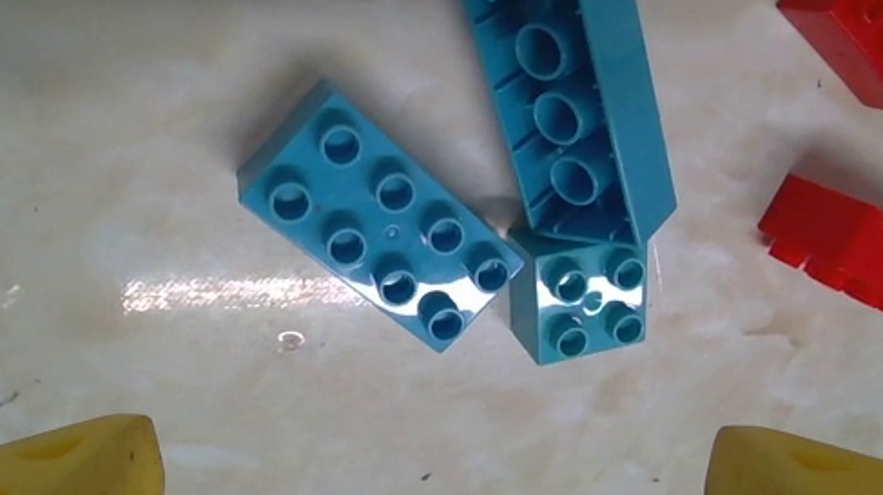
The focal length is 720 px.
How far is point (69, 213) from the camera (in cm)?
16.1
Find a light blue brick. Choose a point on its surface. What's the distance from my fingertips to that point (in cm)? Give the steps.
Where the fingertips would meet: at (436, 456), depth ≈ 9.4 cm
Light blue brick: at (577, 294), depth ≈ 17.8 cm
Forward = object depth - fingertip depth = 17.8 - 9.4 = 8.4 cm
Right of the fingertips ≈ 3.6 cm
Down from the fingertips ≈ -1.0 cm
Distance = √(forward² + right² + down²) = √(8.4² + 3.6² + (-1.0)²) = 9.2 cm
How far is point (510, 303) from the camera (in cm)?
19.9
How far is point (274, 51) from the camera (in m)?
0.162
